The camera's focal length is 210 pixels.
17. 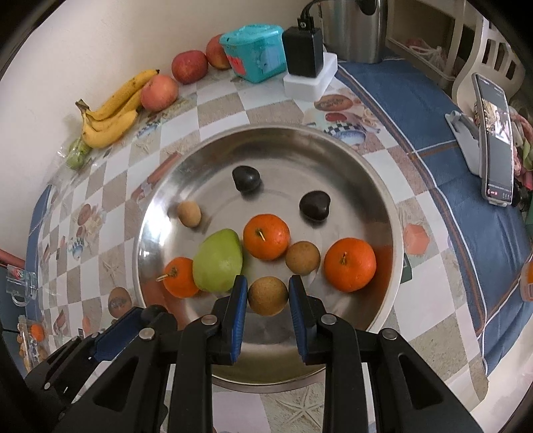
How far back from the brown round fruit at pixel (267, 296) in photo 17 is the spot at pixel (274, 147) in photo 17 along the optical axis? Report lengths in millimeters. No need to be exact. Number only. 77
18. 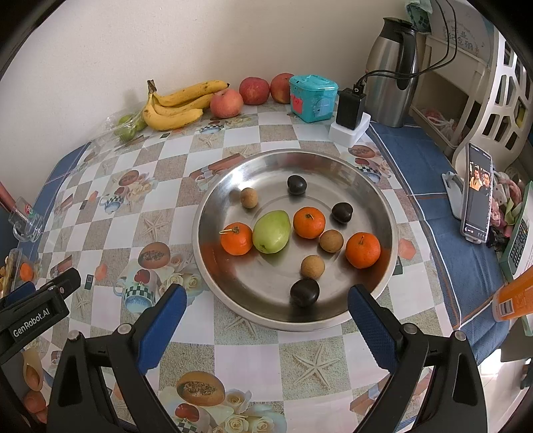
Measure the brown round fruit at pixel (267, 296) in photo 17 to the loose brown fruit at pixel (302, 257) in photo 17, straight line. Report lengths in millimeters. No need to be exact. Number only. 45
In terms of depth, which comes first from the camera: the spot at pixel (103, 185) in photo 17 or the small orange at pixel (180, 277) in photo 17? small orange at pixel (180, 277) in photo 17
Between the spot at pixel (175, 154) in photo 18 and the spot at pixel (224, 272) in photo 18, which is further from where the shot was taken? spot at pixel (175, 154) in photo 18
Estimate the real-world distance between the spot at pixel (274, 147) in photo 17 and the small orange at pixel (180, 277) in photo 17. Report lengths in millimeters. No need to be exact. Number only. 151
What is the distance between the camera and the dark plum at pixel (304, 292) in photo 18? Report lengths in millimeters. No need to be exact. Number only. 189
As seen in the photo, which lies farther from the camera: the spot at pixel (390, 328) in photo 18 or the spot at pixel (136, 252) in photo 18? spot at pixel (136, 252) in photo 18
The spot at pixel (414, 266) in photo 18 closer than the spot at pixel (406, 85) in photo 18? Yes.
